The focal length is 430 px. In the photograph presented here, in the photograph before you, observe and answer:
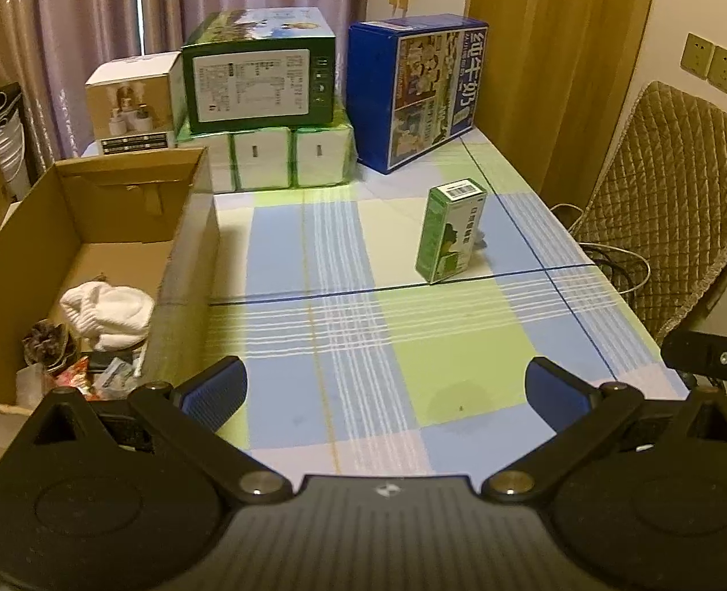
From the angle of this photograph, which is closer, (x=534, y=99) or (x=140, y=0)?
(x=534, y=99)

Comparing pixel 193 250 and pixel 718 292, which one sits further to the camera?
pixel 718 292

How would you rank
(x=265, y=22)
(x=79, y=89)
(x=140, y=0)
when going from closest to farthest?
(x=265, y=22)
(x=140, y=0)
(x=79, y=89)

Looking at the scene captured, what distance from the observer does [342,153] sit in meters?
0.59

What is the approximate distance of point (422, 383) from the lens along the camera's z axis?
0.40m

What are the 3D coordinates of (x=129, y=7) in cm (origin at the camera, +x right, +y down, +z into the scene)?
(-83.8, -96.5, 107.0)

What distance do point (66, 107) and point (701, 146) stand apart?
2014 mm

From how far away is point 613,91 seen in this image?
858mm

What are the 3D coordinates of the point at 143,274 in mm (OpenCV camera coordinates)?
(-266, -20, 470)

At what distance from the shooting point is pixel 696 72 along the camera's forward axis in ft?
2.08

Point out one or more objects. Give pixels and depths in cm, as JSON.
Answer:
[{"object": "white box", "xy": [133, 102], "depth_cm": 49.7}, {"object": "blue milk carton case", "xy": [416, 88], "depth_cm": 59.3}, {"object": "green box", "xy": [259, 71], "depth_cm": 48.4}, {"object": "small green-and-white carton", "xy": [450, 231], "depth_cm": 44.2}, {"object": "open cardboard box", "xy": [113, 248], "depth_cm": 49.5}, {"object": "table", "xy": [342, 351], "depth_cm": 42.1}]

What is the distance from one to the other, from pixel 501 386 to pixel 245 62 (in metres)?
0.48

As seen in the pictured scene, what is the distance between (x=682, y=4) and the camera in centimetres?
59.6

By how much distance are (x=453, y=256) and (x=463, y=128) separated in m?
0.42

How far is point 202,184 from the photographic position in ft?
1.38

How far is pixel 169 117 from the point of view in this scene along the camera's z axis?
0.53 meters

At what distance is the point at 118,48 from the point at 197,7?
33.7 cm

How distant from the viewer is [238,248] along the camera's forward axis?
51.9 cm
